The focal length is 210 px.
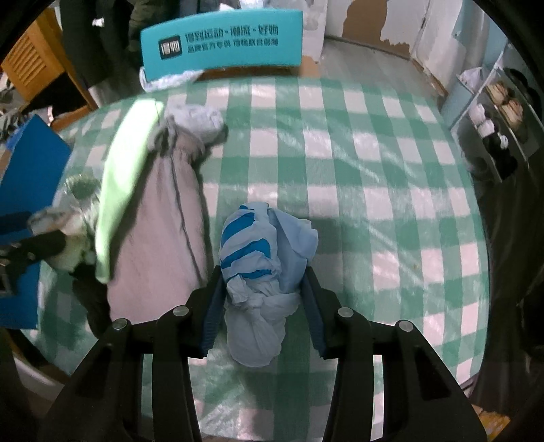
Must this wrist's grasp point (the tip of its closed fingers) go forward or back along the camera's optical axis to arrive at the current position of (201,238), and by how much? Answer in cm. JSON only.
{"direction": "forward", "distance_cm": 4.3}

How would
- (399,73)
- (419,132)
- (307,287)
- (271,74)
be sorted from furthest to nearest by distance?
(399,73)
(271,74)
(419,132)
(307,287)

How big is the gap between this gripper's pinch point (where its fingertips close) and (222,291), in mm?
37

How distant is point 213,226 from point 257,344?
0.124 meters

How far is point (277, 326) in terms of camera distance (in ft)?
0.330

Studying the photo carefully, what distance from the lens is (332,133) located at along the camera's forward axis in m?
0.218

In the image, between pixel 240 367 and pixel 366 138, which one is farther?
pixel 366 138

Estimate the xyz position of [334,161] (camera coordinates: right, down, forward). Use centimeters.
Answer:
(7.5, -6.2, 20.9)

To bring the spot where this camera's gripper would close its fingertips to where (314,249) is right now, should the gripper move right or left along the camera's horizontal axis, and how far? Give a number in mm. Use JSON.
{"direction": "right", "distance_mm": 26}

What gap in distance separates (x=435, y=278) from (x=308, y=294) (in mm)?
170

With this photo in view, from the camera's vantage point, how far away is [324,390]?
126mm

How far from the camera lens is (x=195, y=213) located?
0.175 meters

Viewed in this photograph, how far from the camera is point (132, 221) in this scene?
15.4 cm

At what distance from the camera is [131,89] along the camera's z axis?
22.26 inches

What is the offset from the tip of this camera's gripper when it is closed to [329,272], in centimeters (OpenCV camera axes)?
(5.8, 1.0, 4.5)

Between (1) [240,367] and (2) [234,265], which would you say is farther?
(1) [240,367]

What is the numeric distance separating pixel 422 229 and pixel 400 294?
0.074 metres

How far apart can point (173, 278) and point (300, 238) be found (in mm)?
107

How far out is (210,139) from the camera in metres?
0.204

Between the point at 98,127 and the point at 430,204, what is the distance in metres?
0.469

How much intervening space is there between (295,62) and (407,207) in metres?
0.363

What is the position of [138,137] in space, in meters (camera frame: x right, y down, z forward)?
(-0.106, -0.069, 0.145)

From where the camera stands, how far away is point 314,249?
0.110 m

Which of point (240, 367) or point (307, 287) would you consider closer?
point (307, 287)

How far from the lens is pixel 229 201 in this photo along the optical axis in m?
0.203

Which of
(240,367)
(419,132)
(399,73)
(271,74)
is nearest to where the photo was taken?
(240,367)

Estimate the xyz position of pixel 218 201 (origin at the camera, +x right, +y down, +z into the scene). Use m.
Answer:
(-0.044, -0.018, 0.203)
